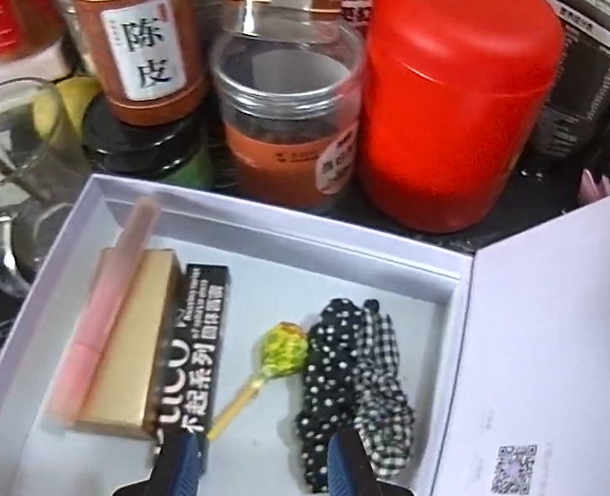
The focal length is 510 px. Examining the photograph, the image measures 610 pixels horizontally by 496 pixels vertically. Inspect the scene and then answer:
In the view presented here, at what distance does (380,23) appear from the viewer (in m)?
0.235

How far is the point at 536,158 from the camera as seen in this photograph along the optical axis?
0.345 m

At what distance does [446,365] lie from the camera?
0.807 ft

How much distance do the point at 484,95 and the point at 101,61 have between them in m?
0.189

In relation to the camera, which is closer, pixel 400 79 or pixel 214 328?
pixel 400 79

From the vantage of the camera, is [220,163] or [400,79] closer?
[400,79]

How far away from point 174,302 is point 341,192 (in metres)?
0.129

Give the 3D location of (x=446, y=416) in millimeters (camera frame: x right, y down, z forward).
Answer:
(65, 74, 216)

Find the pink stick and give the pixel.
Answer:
(100, 315)

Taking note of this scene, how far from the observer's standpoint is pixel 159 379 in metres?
0.251

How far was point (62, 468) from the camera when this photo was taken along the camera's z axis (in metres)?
0.248

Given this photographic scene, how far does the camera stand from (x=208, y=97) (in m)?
0.290

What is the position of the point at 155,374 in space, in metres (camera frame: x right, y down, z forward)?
(-0.076, 0.063, 0.247)

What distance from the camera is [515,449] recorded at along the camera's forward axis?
0.170m

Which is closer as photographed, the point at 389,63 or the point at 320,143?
the point at 389,63

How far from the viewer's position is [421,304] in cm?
30.1

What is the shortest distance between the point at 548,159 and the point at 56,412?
0.351m

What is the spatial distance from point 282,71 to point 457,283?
0.480 ft
